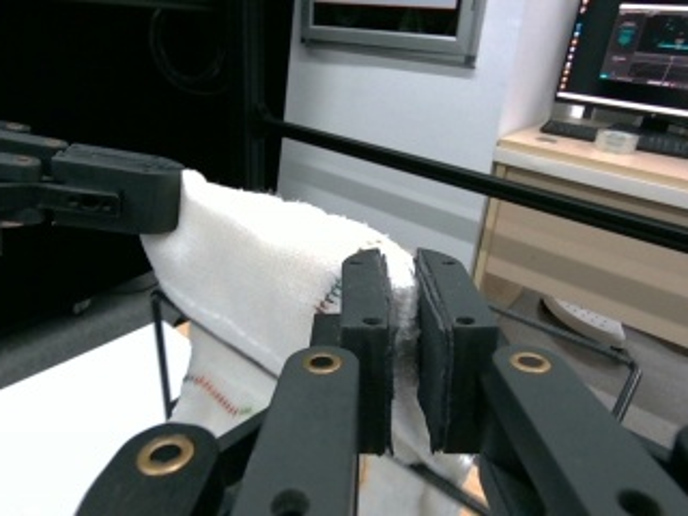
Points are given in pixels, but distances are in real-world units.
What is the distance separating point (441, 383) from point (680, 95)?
1.64 m

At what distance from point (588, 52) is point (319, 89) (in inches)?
34.42

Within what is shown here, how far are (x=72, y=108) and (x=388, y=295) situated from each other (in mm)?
1426

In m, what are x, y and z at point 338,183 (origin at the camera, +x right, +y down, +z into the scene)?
(-0.018, -0.273, 1.726)

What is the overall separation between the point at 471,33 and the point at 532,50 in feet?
0.60

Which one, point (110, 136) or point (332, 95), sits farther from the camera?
point (332, 95)

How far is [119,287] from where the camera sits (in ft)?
6.23

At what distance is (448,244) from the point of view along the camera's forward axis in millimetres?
1493

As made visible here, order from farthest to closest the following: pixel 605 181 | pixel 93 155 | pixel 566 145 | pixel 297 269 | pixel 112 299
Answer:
1. pixel 112 299
2. pixel 566 145
3. pixel 605 181
4. pixel 93 155
5. pixel 297 269

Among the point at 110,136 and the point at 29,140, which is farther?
the point at 110,136

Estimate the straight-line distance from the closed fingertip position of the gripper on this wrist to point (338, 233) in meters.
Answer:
0.02

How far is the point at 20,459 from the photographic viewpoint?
0.44 m

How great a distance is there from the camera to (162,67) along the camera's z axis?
4.445 ft

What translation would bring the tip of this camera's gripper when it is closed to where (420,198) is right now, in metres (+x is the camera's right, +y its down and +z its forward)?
(0.237, -0.198, 1.400)

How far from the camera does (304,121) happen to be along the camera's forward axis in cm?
170.9

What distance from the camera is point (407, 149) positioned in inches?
57.68

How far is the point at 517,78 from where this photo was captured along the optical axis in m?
1.25

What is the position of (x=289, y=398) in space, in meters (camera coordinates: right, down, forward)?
(-0.007, 0.018, 0.061)

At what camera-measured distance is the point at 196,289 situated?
0.570 ft

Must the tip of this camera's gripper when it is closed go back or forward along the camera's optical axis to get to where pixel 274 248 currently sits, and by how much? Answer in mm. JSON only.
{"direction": "forward", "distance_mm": 23}

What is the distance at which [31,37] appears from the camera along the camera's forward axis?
112.5 centimetres

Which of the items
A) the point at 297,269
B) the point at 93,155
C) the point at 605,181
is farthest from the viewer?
the point at 605,181

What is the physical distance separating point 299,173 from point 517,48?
929 millimetres

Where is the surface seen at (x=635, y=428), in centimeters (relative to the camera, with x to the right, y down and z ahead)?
(85.2, 50.0, 133.0)

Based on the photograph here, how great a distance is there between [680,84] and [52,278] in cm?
202.5

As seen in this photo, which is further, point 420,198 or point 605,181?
point 420,198

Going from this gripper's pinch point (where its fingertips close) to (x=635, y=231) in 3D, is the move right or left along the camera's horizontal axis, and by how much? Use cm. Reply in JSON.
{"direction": "right", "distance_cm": 52.9}
